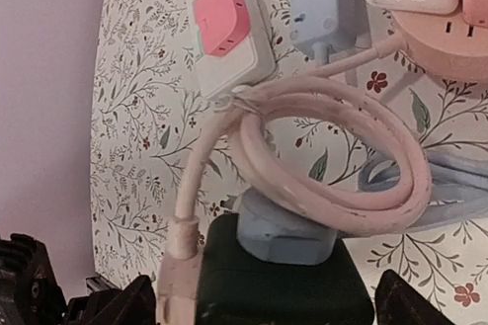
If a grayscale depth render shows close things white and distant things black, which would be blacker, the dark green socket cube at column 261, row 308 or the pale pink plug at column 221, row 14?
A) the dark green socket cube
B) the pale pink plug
B)
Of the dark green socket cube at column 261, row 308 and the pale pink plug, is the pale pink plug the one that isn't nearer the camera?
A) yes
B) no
A)
